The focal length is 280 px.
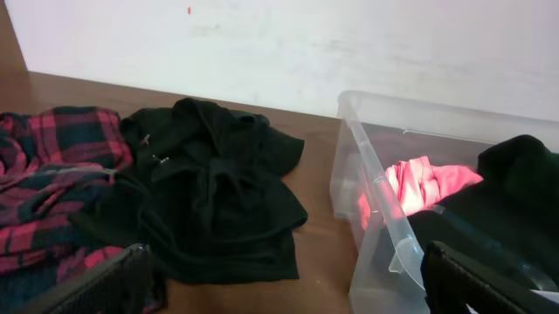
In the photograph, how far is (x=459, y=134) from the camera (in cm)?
37.5

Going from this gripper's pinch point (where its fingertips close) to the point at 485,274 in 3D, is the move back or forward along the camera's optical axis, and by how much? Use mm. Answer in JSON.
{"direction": "back", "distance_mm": 24}

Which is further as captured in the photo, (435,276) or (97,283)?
(435,276)

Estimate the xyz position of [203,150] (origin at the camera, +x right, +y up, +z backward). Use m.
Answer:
(-0.085, 0.008, -0.312)

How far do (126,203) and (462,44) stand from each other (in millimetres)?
605

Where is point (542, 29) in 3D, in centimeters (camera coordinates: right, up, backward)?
(46.9, 23.0, -50.3)

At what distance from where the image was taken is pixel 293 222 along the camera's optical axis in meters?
0.29

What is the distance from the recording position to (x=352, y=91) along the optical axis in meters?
0.34

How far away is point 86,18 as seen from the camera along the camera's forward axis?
53.4 cm

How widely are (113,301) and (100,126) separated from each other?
1.177 ft

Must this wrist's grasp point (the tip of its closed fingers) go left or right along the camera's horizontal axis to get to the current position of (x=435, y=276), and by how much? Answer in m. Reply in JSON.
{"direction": "right", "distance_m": 0.050}

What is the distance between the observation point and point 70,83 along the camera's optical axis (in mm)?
575

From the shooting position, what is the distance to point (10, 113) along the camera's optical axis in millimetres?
358

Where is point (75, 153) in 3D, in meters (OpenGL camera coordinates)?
(-0.236, 0.005, -0.323)

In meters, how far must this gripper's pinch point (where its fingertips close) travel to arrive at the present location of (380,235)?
0.12

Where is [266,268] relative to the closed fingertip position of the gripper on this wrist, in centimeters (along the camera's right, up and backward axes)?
(-1.2, -7.2, -17.4)

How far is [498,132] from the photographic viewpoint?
1.231 ft

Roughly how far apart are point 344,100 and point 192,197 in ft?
0.64

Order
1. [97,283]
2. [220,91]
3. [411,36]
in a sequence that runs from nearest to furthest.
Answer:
[97,283] → [411,36] → [220,91]

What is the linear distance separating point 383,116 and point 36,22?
66.4cm

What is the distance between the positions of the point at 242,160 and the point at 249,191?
42mm

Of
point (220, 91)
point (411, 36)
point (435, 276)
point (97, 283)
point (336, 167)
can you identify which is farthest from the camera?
point (220, 91)

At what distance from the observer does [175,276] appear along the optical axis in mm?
241

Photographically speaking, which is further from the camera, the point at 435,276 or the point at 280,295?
the point at 280,295

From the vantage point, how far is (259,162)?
1.165 feet

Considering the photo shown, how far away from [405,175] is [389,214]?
0.641 ft

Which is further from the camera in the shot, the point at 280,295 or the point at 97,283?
the point at 280,295
